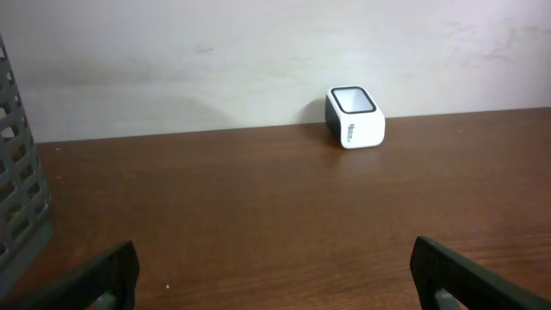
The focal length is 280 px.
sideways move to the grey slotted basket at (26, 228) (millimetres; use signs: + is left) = +273
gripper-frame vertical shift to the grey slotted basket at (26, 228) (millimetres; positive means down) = +133
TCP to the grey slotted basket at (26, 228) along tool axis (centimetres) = 16.5
